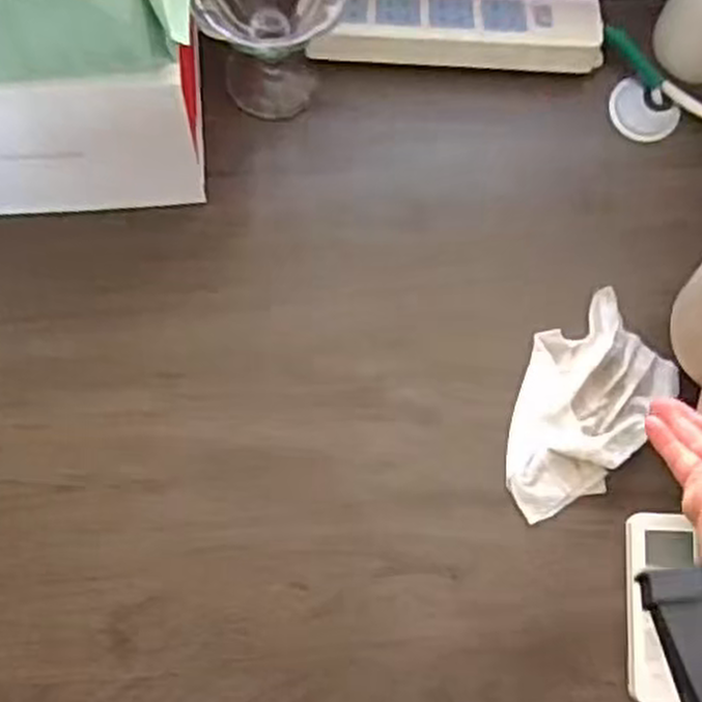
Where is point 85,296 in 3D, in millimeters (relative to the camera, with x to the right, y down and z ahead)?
(-204, -38, 630)

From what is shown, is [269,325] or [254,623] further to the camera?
[269,325]

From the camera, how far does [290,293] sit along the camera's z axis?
63.9 cm

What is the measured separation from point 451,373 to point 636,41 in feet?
1.051

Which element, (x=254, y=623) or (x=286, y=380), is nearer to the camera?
(x=254, y=623)

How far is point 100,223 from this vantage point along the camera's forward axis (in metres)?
0.652

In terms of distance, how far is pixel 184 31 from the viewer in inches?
20.34

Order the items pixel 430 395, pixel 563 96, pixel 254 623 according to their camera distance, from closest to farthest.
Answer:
1. pixel 254 623
2. pixel 430 395
3. pixel 563 96

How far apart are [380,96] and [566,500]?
1.157 ft

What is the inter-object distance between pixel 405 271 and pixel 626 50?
0.867 ft

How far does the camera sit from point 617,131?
2.276ft

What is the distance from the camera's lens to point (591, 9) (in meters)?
0.689

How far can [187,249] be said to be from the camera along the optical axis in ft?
2.144

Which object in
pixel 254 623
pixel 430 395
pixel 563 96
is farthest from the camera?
pixel 563 96

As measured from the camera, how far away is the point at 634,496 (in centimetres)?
60.1

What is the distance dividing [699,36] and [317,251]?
1.088ft

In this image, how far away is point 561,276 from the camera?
64.9 cm

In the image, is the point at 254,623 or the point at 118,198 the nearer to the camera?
the point at 254,623

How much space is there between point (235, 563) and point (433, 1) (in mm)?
462

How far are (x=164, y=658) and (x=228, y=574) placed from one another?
0.241ft

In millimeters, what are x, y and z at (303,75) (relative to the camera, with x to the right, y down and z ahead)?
(-38, -214, 692)

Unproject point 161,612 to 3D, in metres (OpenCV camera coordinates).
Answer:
(-0.135, 0.186, 0.545)

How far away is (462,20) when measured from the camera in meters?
0.686
